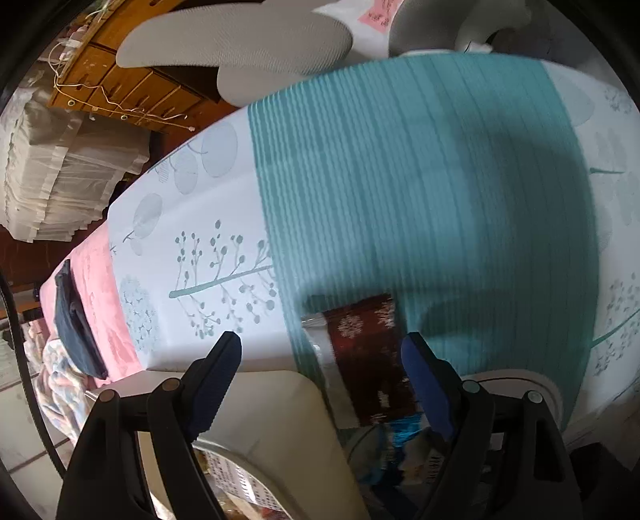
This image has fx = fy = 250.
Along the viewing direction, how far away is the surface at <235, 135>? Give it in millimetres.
144 millimetres
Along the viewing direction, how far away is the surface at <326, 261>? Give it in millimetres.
139 millimetres
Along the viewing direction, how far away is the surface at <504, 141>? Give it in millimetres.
98 millimetres
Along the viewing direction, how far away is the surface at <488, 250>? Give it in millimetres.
113 millimetres
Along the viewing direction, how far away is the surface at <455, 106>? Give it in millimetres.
104 millimetres
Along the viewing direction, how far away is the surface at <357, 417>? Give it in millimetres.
138 millimetres
